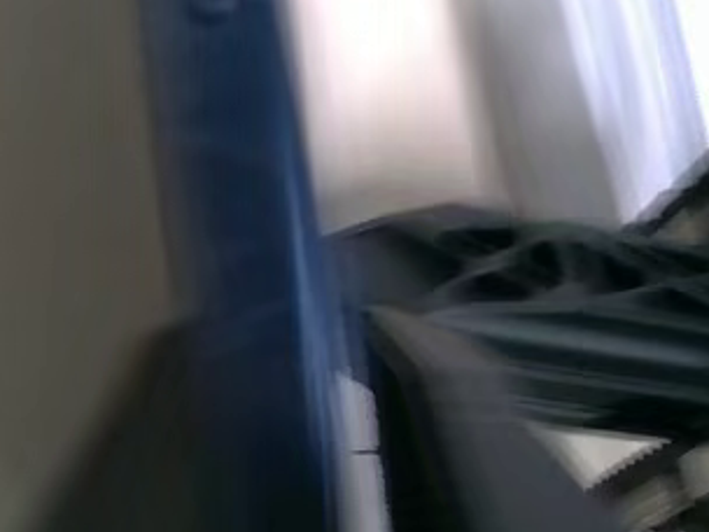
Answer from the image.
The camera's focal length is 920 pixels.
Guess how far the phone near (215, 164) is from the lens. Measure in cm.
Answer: Maybe 7.6 centimetres.
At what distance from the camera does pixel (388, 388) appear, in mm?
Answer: About 79 millimetres.
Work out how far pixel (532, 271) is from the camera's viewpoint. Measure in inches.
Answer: Looks like 4.8 inches.
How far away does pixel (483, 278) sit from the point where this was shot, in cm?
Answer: 11.9 centimetres from the camera.
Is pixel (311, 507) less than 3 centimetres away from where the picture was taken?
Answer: No.
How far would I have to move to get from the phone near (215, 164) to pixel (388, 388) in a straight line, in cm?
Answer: Best guess: 2.4 centimetres.
